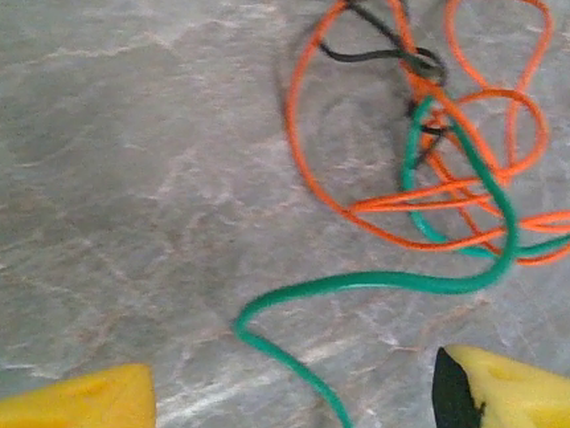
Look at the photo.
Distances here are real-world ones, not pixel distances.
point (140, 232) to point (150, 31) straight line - 4.8 cm.
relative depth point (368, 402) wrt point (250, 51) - 3.2 cm.
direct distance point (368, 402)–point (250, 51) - 10.9 cm.
